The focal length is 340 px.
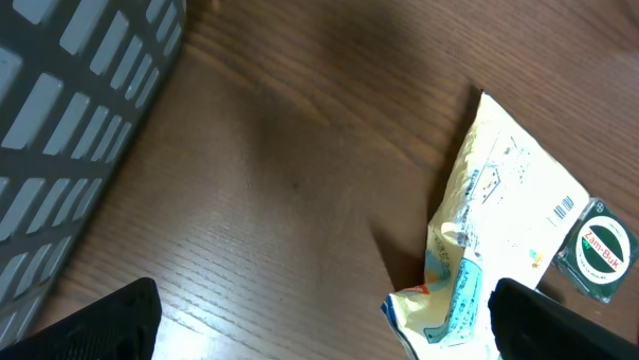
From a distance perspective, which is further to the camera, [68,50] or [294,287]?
[294,287]

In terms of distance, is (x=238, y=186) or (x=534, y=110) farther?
(x=534, y=110)

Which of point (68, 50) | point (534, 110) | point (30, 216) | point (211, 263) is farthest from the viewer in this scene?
point (534, 110)

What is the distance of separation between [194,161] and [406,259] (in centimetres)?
18.4

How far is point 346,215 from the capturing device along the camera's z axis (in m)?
0.273

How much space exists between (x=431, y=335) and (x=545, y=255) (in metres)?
0.127

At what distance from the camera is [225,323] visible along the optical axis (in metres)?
0.255

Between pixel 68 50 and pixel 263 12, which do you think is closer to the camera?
pixel 68 50

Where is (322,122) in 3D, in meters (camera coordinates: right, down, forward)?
(0.002, -0.046, 0.273)

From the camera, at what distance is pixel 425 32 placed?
11.51 inches

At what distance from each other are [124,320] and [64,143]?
97 mm

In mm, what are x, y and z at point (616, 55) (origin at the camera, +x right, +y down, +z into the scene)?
(286, -120, 325)

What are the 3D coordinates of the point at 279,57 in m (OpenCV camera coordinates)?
(-0.031, -0.097, 0.270)

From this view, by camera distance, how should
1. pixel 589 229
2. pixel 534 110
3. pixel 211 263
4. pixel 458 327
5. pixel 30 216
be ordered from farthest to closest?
pixel 534 110, pixel 589 229, pixel 211 263, pixel 458 327, pixel 30 216

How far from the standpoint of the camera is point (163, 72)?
0.723 ft

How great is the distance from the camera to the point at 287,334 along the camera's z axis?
0.858 feet

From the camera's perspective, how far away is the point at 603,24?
1.063ft

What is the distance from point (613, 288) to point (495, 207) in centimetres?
14.4

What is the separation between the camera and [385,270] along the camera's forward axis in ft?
0.906

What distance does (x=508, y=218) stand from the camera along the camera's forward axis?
248 millimetres

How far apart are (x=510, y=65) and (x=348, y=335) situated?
27.2cm

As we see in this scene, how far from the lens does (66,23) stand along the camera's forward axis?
0.110m

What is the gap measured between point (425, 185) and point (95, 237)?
253 mm
